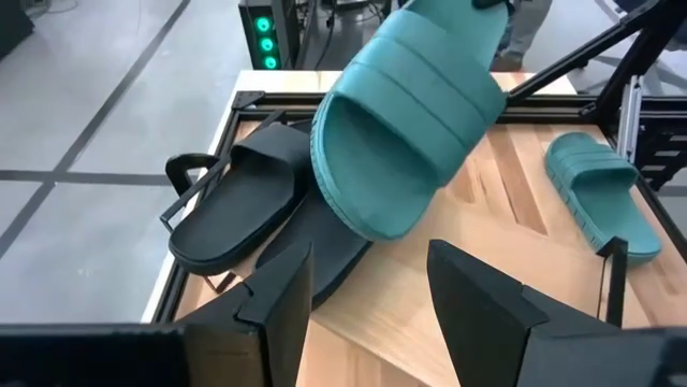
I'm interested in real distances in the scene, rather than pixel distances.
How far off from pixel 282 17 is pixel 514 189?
5.033ft

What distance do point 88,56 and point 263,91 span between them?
2649 mm

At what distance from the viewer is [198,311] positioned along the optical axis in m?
0.06

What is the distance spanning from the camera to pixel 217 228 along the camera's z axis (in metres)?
0.34

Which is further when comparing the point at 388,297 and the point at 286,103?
the point at 286,103

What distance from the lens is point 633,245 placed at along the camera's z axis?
0.48m

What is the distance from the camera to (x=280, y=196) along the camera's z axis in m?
0.37

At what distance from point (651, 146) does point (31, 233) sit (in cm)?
227.7

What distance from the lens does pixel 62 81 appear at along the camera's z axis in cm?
237.2

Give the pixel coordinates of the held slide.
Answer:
(408, 119)

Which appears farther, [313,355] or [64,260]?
[64,260]

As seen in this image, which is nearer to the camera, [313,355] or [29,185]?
[313,355]

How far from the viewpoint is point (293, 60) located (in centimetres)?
200.7

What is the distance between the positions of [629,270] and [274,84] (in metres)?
0.74

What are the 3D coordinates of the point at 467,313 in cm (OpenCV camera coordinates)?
(2.8, 2.7, 8.0)

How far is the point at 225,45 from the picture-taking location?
102.92 inches

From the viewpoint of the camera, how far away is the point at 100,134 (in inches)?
79.26

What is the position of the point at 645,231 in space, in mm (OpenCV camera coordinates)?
(432, 50, 496)
